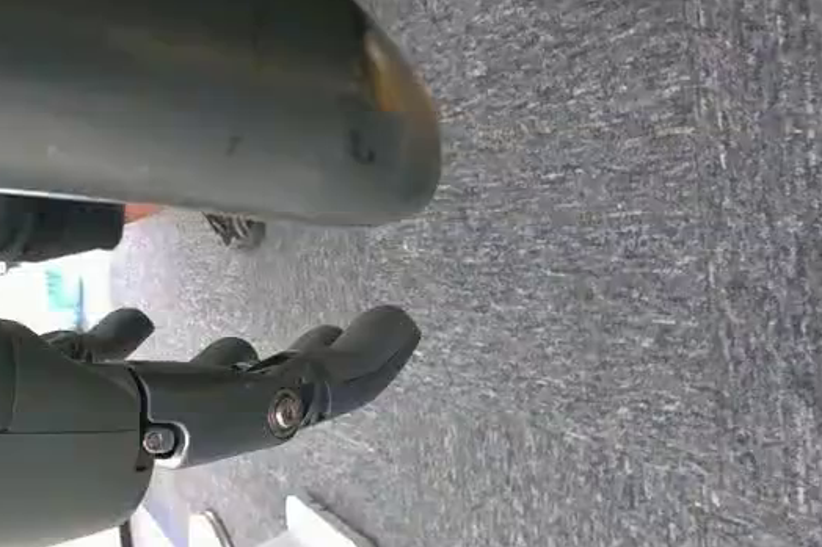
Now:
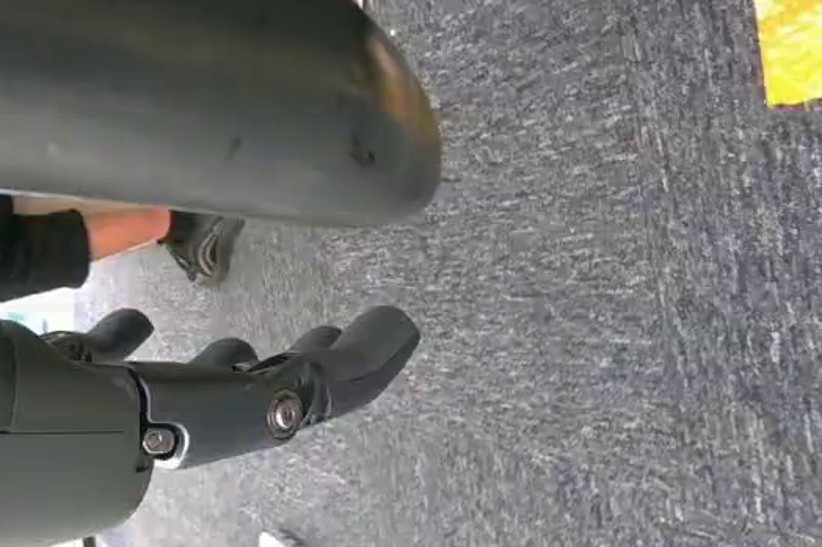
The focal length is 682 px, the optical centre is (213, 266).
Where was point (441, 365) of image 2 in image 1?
[476, 339]
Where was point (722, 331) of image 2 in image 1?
[774, 316]
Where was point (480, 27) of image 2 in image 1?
out of view
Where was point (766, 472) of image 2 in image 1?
[812, 463]
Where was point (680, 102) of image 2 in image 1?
[745, 73]
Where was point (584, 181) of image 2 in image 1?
[635, 154]
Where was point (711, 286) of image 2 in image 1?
[766, 268]
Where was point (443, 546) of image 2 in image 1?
[469, 518]
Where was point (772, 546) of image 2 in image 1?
[813, 537]
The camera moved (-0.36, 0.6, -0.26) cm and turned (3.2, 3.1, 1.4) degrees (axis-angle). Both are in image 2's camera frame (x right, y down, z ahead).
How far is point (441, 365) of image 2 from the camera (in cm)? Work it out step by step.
Same point in image 1: (476, 339)
Lens distortion: small
Corrected for the turn = (476, 339) rotated by (-3.2, -3.1, -1.4) degrees = (438, 370)
Parallax in y = 370 - 365 = 5 px, too small to triangulate
Depth ≈ 91.8 cm
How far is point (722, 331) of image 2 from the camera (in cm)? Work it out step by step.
Same point in image 1: (774, 316)
Lens distortion: too large to triangulate
Depth ≈ 59.9 cm
